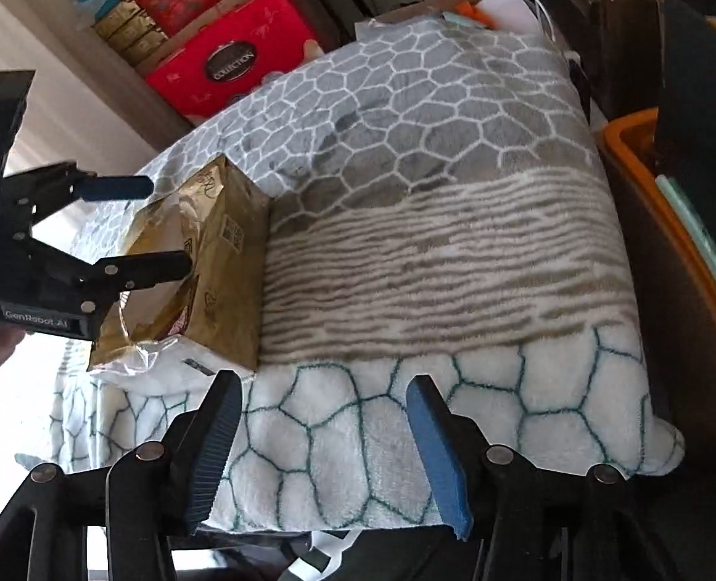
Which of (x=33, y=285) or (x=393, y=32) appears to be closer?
(x=33, y=285)

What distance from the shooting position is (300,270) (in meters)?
0.20

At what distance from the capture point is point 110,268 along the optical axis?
154mm

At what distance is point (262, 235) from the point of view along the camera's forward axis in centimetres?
22.5

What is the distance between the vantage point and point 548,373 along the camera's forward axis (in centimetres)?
12.2

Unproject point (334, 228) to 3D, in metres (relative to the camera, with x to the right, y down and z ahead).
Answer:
(-0.013, -0.034, 0.208)

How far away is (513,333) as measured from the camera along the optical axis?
136 mm

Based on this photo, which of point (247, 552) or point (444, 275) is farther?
point (247, 552)

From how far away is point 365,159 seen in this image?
0.743ft

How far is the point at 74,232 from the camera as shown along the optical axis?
508 millimetres

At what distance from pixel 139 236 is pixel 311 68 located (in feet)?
0.79

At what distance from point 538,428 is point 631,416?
0.04m

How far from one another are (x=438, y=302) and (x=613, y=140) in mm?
198

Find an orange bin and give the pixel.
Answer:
(683, 243)

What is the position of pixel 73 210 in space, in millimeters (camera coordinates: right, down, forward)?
(-470, -132, 492)

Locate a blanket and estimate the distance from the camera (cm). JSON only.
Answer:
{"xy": [425, 240], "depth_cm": 17.6}

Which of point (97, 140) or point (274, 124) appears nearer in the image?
point (274, 124)

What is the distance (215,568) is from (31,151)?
0.93 meters

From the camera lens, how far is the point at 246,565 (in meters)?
0.67
